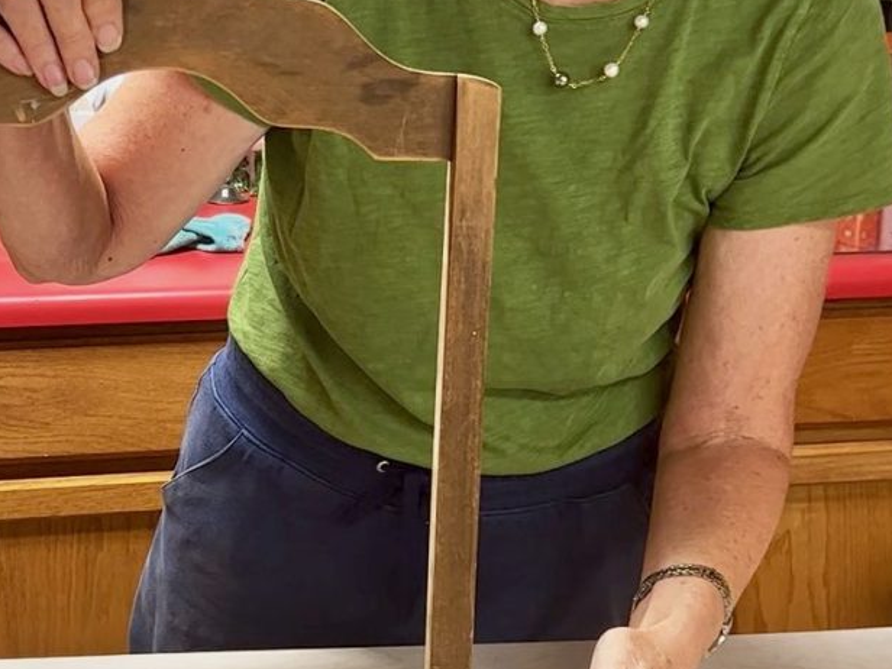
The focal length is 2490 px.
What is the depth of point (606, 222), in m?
1.723
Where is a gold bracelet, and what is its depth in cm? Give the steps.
Location: (694, 574)
Edges: (649, 574), (734, 611)
Apparent span = sqrt((734 - 649)^2 + (611 - 574)^2) = 93 px
Real span ≈ 6.1 cm
Distance = focal length * real span / apparent span = 2490 * 6.1 / 93 = 163.3 cm
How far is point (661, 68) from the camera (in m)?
1.707
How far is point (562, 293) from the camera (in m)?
1.737
